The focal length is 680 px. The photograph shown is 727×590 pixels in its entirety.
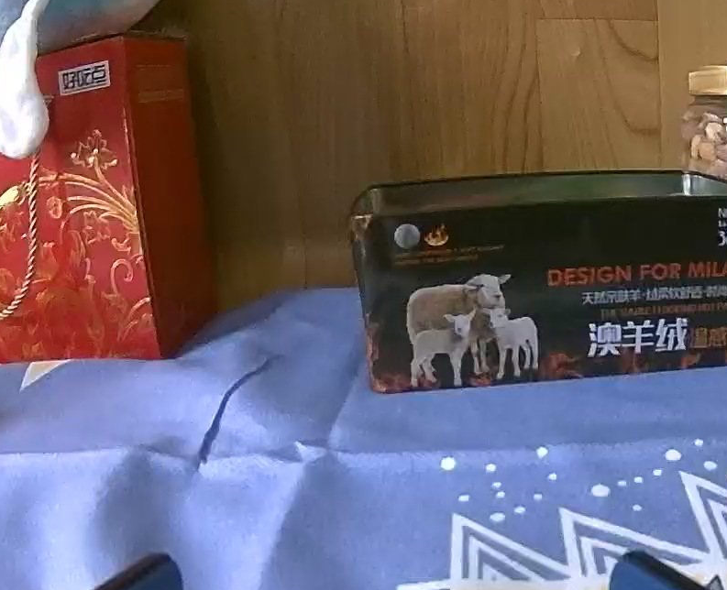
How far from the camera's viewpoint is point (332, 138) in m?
0.47

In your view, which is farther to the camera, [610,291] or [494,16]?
[494,16]

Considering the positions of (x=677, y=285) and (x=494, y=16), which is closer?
(x=677, y=285)

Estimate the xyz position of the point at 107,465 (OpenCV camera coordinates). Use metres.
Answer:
(-0.104, 0.066, 0.256)

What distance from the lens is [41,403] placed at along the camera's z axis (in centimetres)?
33.2

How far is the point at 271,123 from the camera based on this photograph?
0.47 metres

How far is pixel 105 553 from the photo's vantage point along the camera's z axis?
203 millimetres

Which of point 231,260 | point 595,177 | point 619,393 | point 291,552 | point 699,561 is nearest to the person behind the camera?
point 699,561

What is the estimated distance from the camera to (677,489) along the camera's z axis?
20.3cm

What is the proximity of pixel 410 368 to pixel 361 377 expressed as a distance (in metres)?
0.03

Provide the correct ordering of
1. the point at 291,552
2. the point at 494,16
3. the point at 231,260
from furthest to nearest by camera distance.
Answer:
the point at 231,260 > the point at 494,16 > the point at 291,552

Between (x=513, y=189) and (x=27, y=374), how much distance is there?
30.5 centimetres

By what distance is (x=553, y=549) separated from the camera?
18.9 centimetres

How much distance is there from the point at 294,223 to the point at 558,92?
20.5 centimetres

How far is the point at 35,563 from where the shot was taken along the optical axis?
0.20 meters

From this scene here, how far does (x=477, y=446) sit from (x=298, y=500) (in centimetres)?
7.1

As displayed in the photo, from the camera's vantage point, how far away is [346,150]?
0.47 meters

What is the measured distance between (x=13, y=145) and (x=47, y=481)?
0.18 metres

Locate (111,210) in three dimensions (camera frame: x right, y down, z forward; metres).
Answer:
(-0.141, -0.051, 0.365)

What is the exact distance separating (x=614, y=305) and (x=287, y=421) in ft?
0.50

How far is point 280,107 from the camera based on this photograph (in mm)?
464

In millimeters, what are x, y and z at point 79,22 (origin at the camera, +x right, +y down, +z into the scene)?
(-161, -159, 344)

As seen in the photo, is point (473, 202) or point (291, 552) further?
point (473, 202)
